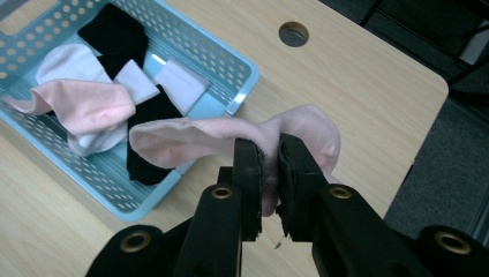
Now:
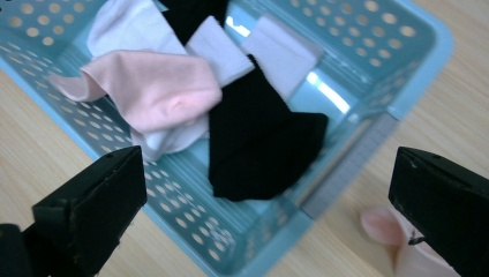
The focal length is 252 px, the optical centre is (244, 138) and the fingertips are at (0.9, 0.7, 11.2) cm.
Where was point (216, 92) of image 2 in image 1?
[131, 107]
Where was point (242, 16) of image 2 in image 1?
[157, 60]
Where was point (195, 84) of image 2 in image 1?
[116, 102]
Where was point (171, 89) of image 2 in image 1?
[98, 105]
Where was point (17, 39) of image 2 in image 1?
out of view
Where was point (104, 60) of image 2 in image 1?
[49, 84]
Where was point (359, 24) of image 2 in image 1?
[222, 65]
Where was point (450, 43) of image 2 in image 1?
[257, 73]
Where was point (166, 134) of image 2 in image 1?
[95, 137]
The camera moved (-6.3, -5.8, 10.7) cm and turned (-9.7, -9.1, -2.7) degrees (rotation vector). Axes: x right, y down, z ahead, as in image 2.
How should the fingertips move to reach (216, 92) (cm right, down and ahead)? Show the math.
Same point in image 1: (131, 107)
Lens distortion: small
Corrected for the turn = (131, 107) rotated by (9.7, 9.1, 2.7) degrees = (176, 61)
Parallax in x = 176 - 216 = -40 px
Pixels from centre = 176 - 244 = -68 px
Depth = (focal length · move right - pixels from centre · move ahead) / parallax = (252 · (-6.3) - (-68) · 10.7) / (-40) = (-1587.6 - (-727.6)) / (-40) = -860 / (-40) = 21.5 cm
Right of the camera = (x - centre x) · depth / focal length = (216 - 244) · 21.5 / 252 = -2.4 cm
Down from the camera = (y - centre y) · depth / focal length = (92 - 138) · 21.5 / 252 = -3.9 cm
Offset = (right, down, depth) - fingertips = (-2.4, -3.9, 21.5) - (0.9, 0.7, 11.2) = (-3.3, -4.6, 10.3) cm
Between the fingers? no
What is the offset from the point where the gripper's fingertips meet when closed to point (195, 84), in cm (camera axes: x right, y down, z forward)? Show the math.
Same point in image 1: (116, 102)
Lens distortion: small
Corrected for the turn = (116, 102) rotated by (9.7, 9.1, 2.7) degrees = (162, 56)
Parallax in x = 162 - 195 = -33 px
Pixels from centre = 162 - 244 = -82 px
Depth = (focal length · move right - pixels from centre · move ahead) / parallax = (252 · (-6.3) - (-82) · 10.7) / (-33) = (-1587.6 - (-877.4)) / (-33) = -710.2 / (-33) = 21.5 cm
Right of the camera = (x - centre x) · depth / focal length = (195 - 244) · 21.5 / 252 = -4.2 cm
Down from the camera = (y - centre y) · depth / focal length = (84 - 138) · 21.5 / 252 = -4.6 cm
Offset = (right, down, depth) - fingertips = (-4.2, -4.6, 21.5) - (0.9, 0.7, 11.2) = (-5.1, -5.3, 10.3) cm
Between the fingers? no
